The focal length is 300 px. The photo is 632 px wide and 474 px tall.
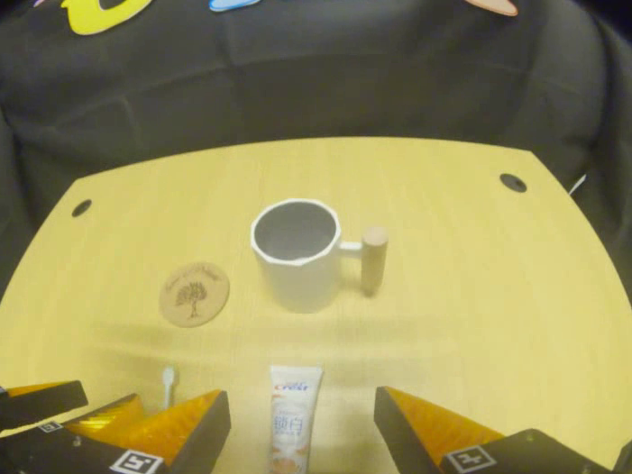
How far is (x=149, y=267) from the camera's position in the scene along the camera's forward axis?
33.5cm

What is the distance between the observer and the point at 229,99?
1.692 feet

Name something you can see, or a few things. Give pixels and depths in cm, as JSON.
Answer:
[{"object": "toothpaste", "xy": [290, 434], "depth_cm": 17.9}, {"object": "coaster", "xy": [194, 295], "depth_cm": 29.9}]

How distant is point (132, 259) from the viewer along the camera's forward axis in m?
0.35

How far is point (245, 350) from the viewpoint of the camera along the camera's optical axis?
254 millimetres

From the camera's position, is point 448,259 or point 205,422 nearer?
point 205,422

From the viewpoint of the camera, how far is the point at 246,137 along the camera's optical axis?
0.59 m

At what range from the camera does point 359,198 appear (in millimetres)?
405

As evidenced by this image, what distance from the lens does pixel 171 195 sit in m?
0.44

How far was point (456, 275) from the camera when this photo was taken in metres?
0.30

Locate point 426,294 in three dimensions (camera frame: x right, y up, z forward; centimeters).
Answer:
(12.1, -6.7, 29.0)

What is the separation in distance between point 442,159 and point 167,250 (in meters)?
0.48

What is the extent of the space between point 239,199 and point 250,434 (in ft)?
1.15

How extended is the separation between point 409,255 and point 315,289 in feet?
0.46

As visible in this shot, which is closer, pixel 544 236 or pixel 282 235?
pixel 282 235

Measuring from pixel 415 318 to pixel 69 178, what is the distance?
971 mm

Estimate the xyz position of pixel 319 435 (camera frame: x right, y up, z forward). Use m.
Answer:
(0.005, -0.191, 0.192)

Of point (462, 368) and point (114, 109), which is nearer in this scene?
point (462, 368)
